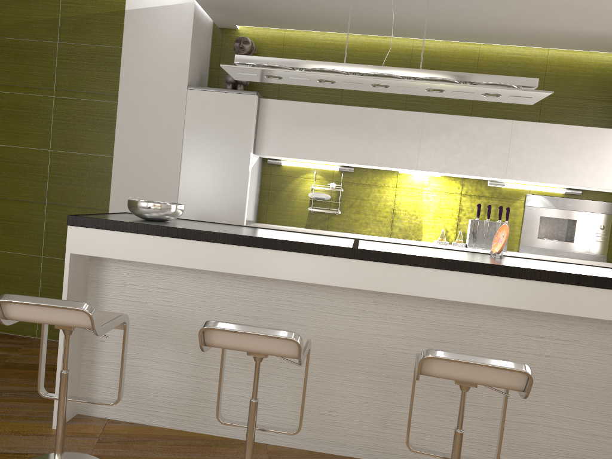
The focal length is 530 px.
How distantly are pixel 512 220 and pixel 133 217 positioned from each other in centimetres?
289

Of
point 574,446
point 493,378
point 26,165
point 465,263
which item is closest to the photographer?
point 493,378

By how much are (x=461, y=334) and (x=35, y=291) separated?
3.30m

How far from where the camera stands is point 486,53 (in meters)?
4.18

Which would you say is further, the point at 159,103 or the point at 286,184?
the point at 286,184

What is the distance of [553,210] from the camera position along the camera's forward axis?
4.17m

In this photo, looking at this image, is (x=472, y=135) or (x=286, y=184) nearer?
(x=472, y=135)

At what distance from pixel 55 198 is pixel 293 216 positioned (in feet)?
6.17

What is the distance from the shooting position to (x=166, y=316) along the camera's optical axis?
2.90 meters

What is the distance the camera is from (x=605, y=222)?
4.13 meters

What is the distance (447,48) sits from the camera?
421cm

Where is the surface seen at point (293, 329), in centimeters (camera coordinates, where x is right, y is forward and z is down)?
(-7, 283, 53)

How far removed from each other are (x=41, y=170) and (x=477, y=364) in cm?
363

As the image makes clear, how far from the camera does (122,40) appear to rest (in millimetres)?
4023

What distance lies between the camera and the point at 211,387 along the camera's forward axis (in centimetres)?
290

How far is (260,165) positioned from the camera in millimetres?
4344

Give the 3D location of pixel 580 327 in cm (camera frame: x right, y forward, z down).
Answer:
(138, 266, 49)

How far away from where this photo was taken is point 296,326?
111 inches

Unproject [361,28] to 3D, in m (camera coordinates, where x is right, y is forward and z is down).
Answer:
(0.42, 4.05, -1.53)

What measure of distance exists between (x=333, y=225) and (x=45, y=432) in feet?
8.28

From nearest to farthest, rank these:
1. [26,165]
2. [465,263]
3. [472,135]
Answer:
[465,263], [472,135], [26,165]

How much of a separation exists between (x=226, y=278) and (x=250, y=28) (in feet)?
8.05

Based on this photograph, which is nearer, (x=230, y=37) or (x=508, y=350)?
(x=508, y=350)
